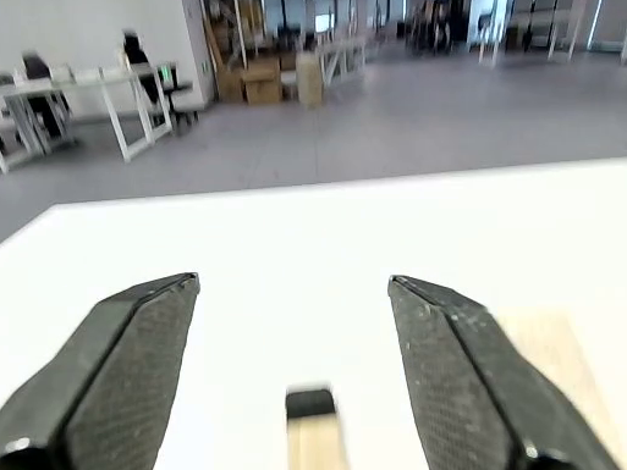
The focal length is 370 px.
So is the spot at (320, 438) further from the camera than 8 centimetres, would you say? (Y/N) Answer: Y
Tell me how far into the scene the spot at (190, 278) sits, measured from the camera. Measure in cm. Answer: 9.5
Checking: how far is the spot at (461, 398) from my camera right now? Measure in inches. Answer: 2.3
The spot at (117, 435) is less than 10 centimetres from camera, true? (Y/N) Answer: Y
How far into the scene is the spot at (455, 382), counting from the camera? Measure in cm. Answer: 6.0
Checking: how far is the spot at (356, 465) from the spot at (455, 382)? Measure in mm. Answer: 130
